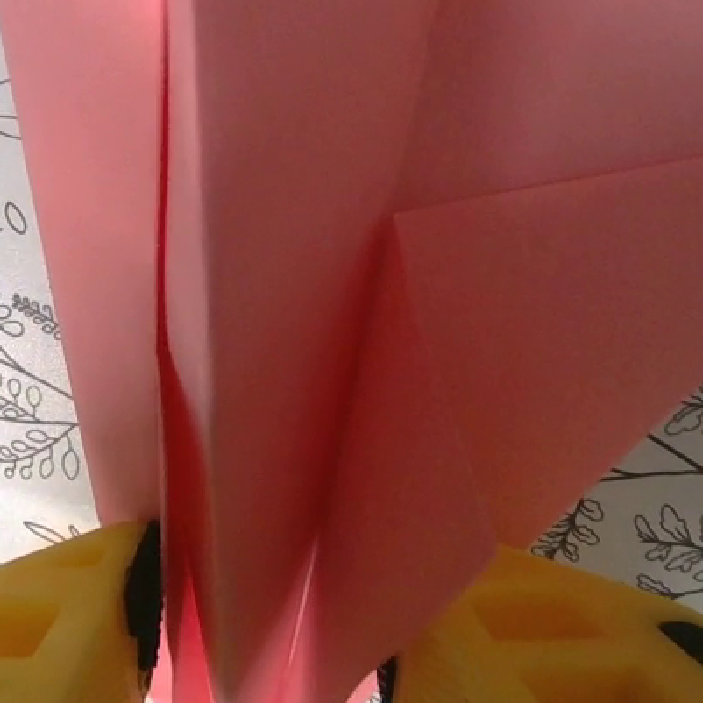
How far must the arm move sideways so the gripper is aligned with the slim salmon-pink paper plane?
Right by 0.7 in
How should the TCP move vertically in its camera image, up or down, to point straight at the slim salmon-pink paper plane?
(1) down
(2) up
2
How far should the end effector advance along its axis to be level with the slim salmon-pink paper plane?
0.4 in
